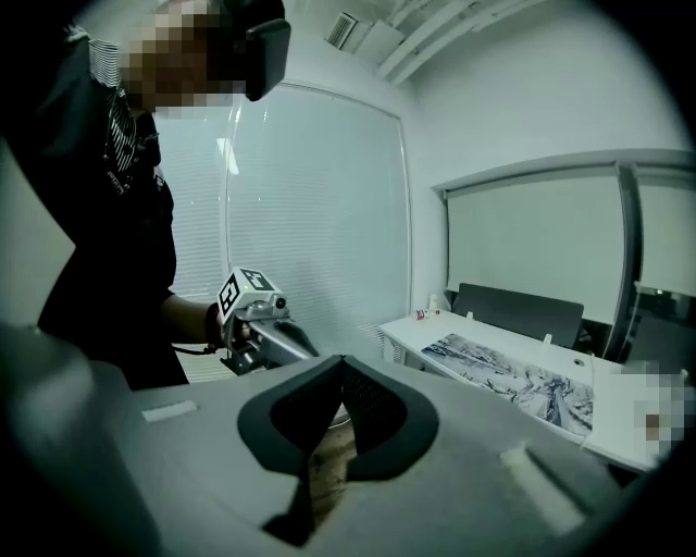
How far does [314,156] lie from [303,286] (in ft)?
2.129

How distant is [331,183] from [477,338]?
3.559 feet

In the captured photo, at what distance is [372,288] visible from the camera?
92.2 centimetres

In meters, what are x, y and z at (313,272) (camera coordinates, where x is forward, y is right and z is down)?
(0.773, -0.160, -0.022)

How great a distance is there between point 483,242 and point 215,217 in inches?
55.80

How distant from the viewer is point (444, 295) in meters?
1.155

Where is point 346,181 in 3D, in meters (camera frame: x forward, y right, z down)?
(0.783, -0.004, -0.499)

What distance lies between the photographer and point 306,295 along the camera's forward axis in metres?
0.769

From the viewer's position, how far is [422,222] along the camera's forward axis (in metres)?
1.012

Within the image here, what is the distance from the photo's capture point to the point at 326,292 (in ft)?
2.659

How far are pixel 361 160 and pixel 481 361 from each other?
1141mm

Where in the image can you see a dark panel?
(521,310)

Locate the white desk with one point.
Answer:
(406, 326)

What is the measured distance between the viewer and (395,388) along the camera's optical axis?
0.068m

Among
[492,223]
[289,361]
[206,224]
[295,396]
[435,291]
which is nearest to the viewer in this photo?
[295,396]

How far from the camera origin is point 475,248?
879mm

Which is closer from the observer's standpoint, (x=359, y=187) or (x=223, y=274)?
(x=223, y=274)

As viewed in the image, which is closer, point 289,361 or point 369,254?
point 289,361

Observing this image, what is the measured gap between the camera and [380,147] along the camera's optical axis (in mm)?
839
